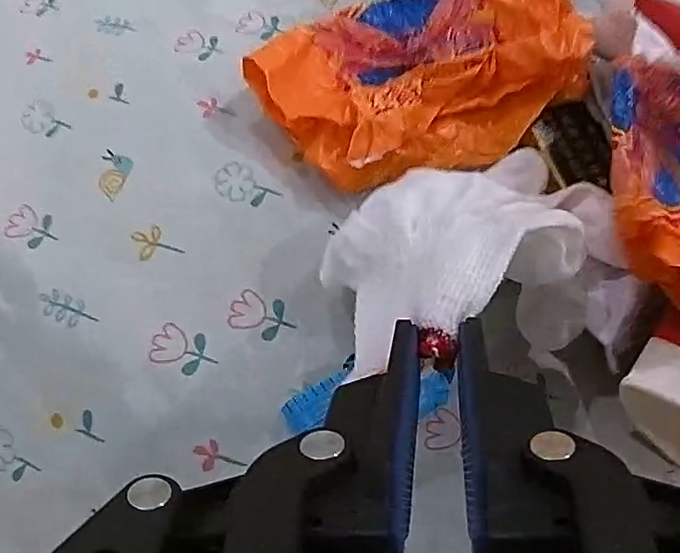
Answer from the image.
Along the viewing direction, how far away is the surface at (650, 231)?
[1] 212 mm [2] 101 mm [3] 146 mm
[3] 146 mm
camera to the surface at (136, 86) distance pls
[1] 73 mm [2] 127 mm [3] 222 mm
[3] 222 mm
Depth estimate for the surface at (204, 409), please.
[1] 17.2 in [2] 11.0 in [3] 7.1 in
[3] 7.1 in
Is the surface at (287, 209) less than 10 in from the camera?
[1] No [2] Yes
[2] Yes
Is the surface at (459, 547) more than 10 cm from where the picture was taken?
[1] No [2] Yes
[2] Yes
